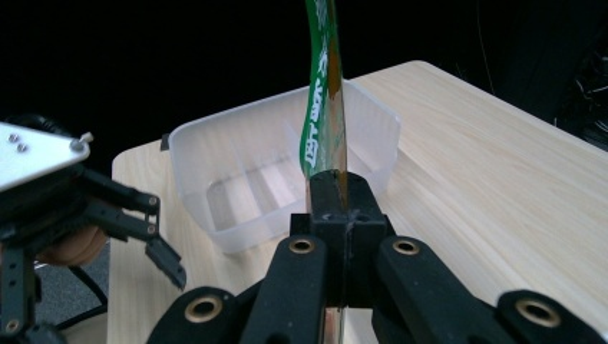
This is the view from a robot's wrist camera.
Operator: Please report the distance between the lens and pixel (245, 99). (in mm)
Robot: approx. 1084 mm
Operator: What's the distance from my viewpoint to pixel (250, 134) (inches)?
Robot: approx. 16.0 in
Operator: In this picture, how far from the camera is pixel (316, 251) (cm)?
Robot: approx. 6.9 cm
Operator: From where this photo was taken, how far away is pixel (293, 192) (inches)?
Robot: approx. 15.6 in
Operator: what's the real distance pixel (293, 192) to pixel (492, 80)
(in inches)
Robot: approx. 50.6 in
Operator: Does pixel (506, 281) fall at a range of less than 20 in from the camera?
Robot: yes
